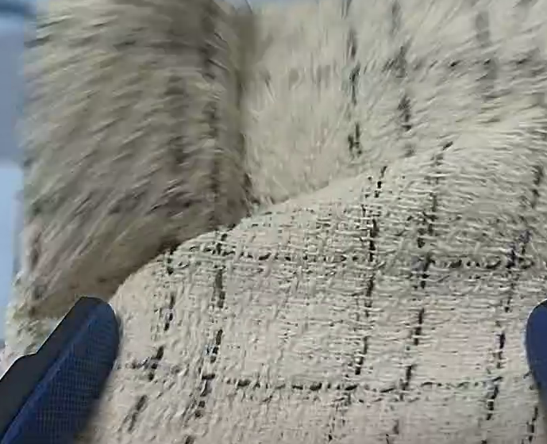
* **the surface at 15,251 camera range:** 8 in.
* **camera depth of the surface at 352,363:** 4 in.
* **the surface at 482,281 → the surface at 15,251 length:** 7 in.
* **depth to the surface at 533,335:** 4 in.
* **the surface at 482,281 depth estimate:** 4 in.
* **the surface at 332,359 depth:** 4 in.
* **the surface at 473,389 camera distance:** 4 in.
